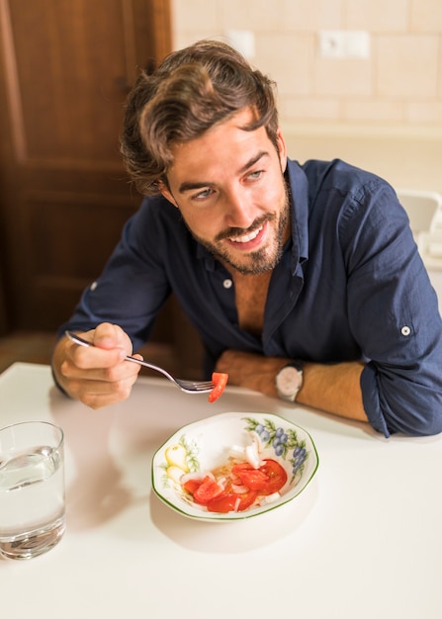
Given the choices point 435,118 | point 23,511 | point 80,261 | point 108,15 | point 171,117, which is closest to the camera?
point 23,511

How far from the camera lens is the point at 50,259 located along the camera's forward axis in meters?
3.37

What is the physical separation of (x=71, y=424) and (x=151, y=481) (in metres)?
0.26

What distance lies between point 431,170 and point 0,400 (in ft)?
5.07

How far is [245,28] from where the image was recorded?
240 cm

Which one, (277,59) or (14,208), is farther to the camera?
(14,208)

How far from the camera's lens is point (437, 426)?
1119mm

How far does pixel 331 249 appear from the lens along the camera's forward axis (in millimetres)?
1290

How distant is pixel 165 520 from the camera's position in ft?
3.15

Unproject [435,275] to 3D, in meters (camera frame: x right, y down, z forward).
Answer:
(0.50, -0.08, 1.65)

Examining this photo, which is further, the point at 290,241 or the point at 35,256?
the point at 35,256

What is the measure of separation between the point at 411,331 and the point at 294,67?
1.50 meters

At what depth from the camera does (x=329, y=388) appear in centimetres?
120

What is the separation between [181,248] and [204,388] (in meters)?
0.38

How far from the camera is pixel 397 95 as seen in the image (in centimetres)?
235

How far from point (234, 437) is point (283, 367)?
0.23 meters

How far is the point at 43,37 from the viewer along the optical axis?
295cm

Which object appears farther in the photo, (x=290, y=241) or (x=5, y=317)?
(x=5, y=317)

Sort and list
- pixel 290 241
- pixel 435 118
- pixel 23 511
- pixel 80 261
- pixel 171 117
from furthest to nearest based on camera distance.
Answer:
pixel 80 261 → pixel 435 118 → pixel 290 241 → pixel 171 117 → pixel 23 511

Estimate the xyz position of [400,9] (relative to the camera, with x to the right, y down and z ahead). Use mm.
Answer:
(571, -952, 2248)

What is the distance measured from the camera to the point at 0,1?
2.91 m

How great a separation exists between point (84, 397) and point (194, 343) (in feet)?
5.47

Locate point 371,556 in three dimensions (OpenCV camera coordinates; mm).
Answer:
(186, 306, 878)
